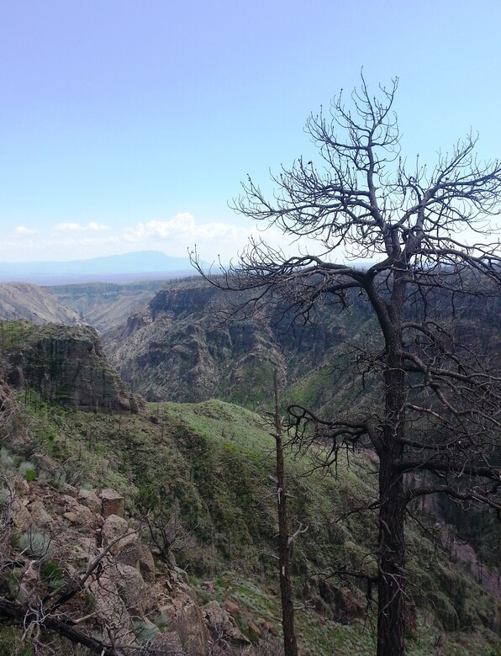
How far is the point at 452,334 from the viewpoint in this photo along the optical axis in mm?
4348

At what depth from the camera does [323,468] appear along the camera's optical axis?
4.59m

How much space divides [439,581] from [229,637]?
79.4 ft

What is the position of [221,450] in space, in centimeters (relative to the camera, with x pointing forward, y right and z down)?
(2694, -188, 792)

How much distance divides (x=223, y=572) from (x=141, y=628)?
45.8 ft

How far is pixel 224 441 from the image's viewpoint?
28.1 m

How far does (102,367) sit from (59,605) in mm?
23538

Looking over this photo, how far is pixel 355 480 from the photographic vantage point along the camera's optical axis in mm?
31500

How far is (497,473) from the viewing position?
3.21m

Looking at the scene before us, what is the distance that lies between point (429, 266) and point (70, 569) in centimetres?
553

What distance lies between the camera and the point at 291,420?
4.51 m

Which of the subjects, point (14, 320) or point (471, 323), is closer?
point (14, 320)

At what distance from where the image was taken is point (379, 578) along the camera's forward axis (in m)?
3.77

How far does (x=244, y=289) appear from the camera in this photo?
3887 mm

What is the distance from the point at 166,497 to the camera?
22.1m

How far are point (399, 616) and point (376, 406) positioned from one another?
1.83 metres

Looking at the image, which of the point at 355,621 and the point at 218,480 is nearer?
the point at 355,621

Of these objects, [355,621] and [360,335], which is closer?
[355,621]

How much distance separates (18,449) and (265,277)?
759 centimetres

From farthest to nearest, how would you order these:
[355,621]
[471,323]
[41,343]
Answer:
1. [471,323]
2. [41,343]
3. [355,621]

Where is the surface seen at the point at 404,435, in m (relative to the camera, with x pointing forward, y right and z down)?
(4.07, 1.51, 1.05)

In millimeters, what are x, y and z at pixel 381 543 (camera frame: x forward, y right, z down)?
(3742, 1176, 1940)

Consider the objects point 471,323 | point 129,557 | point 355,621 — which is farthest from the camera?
point 471,323
